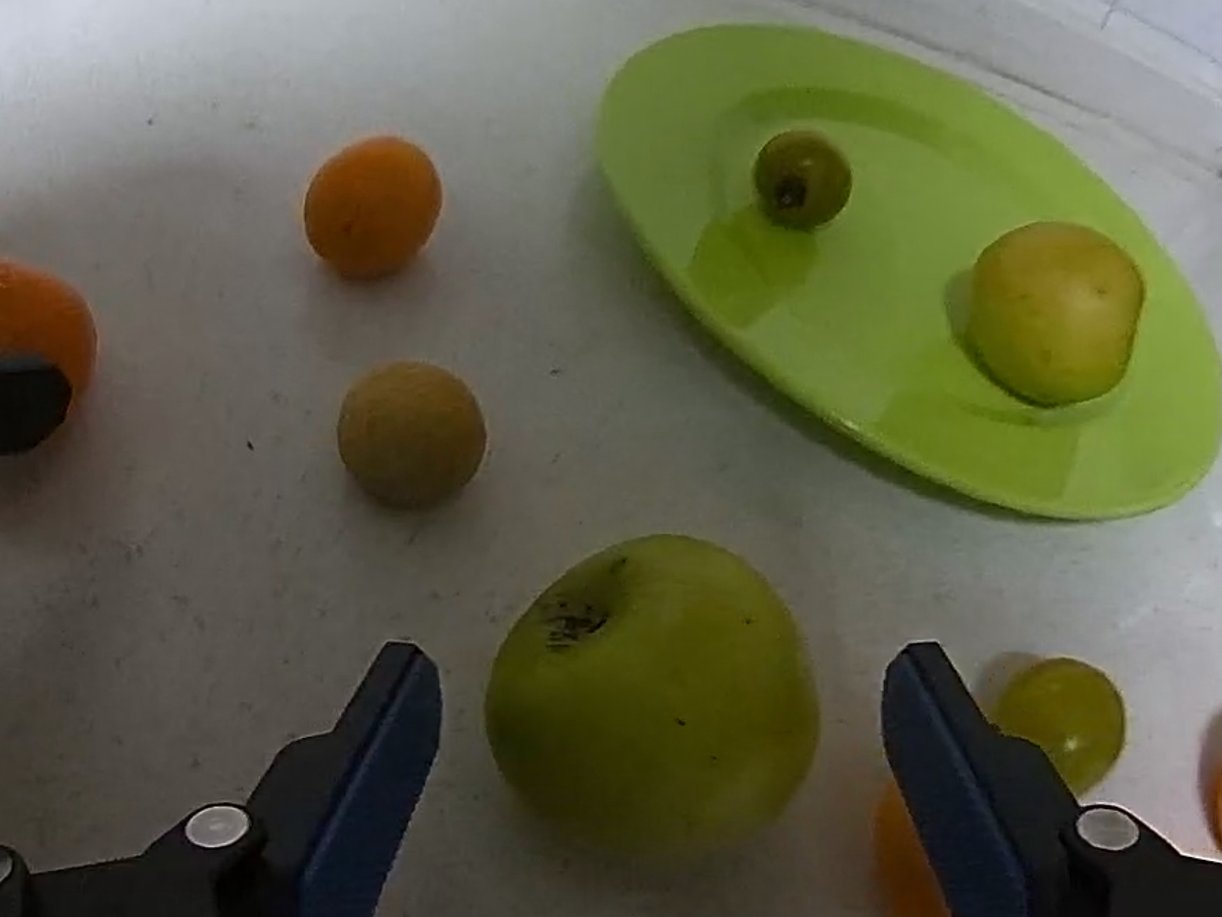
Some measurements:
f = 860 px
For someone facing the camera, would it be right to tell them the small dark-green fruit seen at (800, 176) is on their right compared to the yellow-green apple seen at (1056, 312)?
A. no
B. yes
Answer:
B.
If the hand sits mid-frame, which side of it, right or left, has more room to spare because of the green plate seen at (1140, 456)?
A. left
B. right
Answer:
A.
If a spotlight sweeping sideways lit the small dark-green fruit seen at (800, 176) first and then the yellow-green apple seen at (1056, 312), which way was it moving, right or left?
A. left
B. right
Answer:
B.
